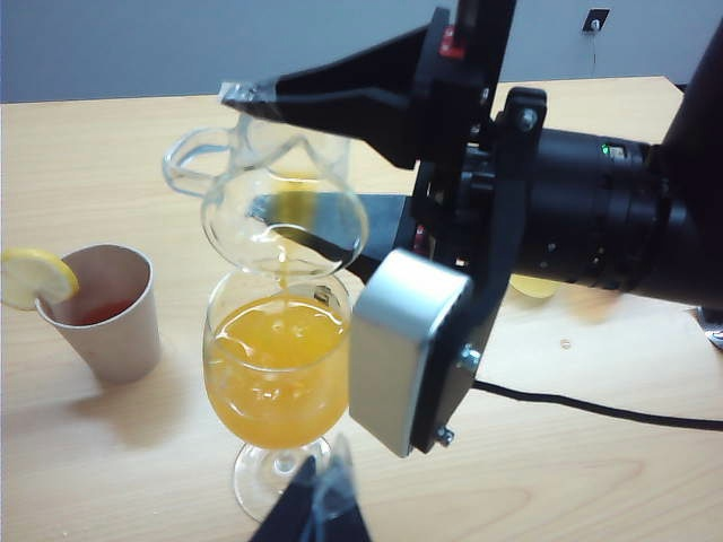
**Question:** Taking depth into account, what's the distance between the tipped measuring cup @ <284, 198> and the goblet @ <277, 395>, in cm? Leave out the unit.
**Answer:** 9.4

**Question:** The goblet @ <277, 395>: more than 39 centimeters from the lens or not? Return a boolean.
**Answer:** False

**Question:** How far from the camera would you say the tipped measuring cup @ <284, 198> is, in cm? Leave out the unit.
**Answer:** 19.0

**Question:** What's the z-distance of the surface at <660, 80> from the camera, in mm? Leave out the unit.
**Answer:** 877

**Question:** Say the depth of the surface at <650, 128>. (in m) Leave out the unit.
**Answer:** 0.767

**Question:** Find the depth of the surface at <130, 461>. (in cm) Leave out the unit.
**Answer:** 37.0

